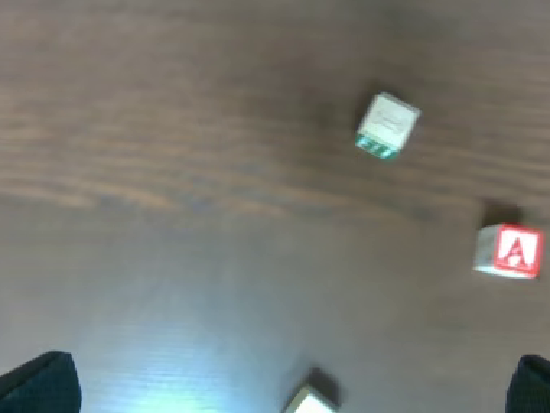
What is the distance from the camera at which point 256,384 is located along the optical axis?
0.316 meters

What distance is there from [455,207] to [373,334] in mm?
108

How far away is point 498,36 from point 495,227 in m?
0.153

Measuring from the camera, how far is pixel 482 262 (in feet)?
1.028

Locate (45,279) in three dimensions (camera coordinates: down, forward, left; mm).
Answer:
(50, 323, 157)

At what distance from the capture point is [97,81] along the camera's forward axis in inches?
13.50

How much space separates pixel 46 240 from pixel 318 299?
19.2cm

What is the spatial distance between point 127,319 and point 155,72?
17.6 cm

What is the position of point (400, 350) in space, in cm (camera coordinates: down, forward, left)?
(9.9, 32.0, -8.7)

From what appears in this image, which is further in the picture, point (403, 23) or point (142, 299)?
point (403, 23)

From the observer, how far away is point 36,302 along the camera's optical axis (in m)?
0.321

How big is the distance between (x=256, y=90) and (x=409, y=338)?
0.207 meters

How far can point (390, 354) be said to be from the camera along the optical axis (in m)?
0.319

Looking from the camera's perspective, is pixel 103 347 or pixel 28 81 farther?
pixel 28 81

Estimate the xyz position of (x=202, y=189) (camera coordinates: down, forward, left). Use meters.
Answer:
(-0.012, 0.333, 0.051)

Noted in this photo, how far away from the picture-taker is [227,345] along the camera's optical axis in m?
0.319

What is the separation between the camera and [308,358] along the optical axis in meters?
0.318

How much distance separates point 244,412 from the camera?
313mm

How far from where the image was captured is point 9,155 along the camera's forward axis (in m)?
0.335

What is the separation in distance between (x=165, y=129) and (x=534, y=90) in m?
0.276

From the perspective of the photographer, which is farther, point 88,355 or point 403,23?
point 403,23
